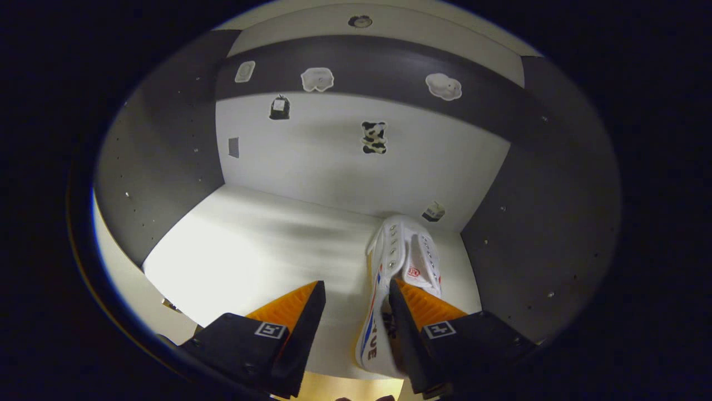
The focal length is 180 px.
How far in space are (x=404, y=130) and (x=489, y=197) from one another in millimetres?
177

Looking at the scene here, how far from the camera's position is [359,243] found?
24.4 centimetres

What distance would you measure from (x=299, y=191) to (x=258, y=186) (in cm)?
9.1

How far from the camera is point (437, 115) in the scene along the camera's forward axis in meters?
0.19

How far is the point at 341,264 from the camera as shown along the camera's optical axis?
0.21m

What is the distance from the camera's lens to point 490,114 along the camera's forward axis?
164mm

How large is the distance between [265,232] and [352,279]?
14.3 cm

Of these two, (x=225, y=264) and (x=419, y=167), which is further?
(x=419, y=167)

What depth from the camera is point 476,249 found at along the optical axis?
226 millimetres

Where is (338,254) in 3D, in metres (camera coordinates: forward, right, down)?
(0.223, -0.024, 0.073)

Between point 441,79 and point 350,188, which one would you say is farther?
point 350,188

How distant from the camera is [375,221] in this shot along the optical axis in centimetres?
29.0

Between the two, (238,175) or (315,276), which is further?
(238,175)

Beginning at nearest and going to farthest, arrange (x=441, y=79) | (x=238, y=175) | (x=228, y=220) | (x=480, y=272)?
(x=441, y=79) → (x=480, y=272) → (x=228, y=220) → (x=238, y=175)

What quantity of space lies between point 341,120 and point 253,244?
0.22m

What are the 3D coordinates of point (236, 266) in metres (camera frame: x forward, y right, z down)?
(0.172, -0.149, 0.086)

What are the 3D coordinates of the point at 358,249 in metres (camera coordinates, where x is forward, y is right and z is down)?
(0.233, 0.002, 0.069)

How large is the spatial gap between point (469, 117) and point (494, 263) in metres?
0.23

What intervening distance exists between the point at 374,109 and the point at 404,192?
0.14 m

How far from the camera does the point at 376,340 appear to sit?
0.299 ft

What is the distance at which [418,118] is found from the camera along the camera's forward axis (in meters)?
0.20

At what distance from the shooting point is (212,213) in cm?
23.4

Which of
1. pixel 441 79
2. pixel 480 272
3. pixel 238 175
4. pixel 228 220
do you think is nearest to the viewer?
pixel 441 79
